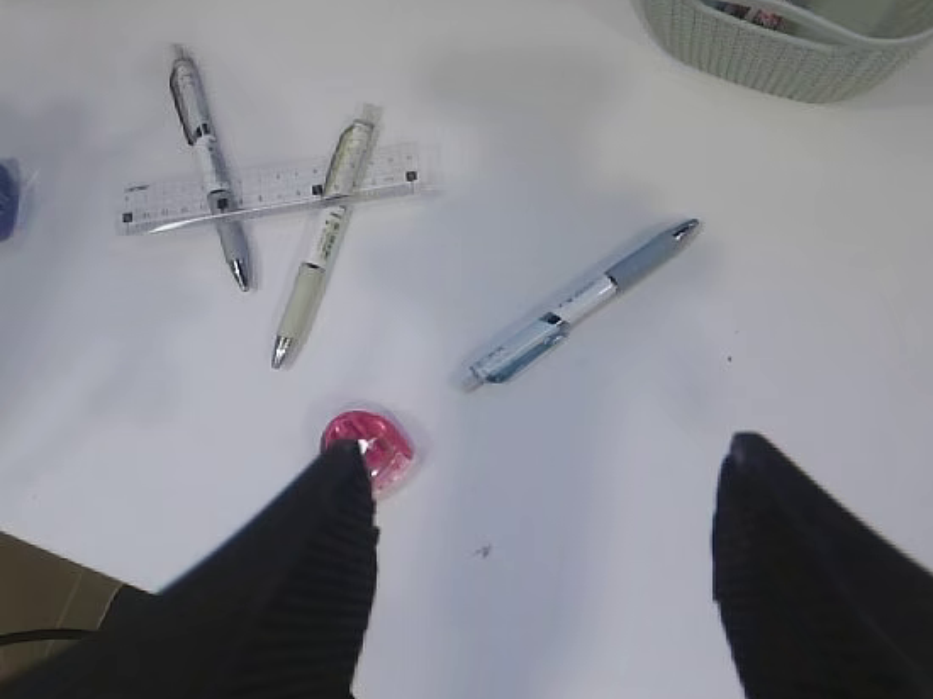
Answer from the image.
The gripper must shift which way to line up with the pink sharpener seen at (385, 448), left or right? Left for the pink sharpener seen at (385, 448).
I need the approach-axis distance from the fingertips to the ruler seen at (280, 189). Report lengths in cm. It's 32.9 cm.
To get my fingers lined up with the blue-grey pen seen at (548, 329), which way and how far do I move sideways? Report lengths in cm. 1.0 cm right, more or less.
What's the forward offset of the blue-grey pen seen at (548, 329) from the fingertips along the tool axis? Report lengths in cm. 26.7 cm forward.
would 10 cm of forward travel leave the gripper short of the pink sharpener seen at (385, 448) Yes.
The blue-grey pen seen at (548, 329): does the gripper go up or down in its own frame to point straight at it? In the gripper frame, the vertical direction toward the blue-grey pen seen at (548, 329) is down.
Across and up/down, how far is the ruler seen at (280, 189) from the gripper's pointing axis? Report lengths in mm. To center the ruler seen at (280, 189) on the tool axis, the gripper moves 131 mm left and 64 mm down.
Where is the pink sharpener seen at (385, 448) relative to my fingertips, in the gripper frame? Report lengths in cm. You'd move 6.9 cm left, 16.4 cm down and 23.3 cm forward.
